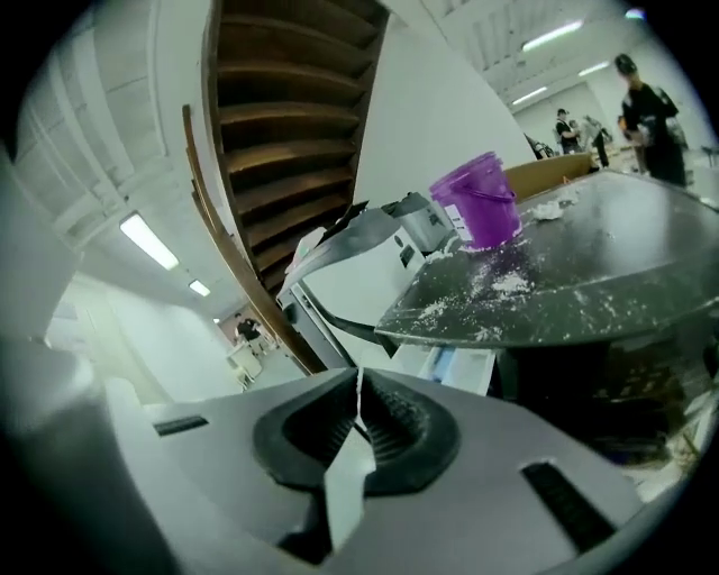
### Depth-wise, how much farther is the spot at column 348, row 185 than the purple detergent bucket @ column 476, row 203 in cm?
141.3

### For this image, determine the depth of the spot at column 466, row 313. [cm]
18.9

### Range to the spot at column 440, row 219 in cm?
119.9

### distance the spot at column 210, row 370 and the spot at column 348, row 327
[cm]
329.5

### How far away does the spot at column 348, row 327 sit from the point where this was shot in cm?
60.1

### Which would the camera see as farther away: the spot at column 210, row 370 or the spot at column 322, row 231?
spot at column 210, row 370

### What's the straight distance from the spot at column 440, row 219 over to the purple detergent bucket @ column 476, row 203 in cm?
110.2

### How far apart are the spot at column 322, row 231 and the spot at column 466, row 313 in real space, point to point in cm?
74.9

